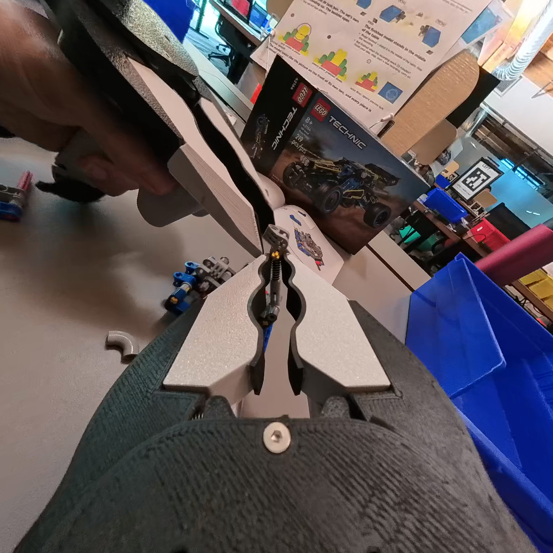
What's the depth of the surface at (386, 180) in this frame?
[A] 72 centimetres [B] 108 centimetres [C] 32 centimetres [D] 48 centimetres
[C] 32 centimetres
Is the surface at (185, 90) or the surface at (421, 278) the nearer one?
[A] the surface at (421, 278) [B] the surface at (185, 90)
[B] the surface at (185, 90)
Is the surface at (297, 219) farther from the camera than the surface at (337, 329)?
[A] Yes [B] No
[A] Yes
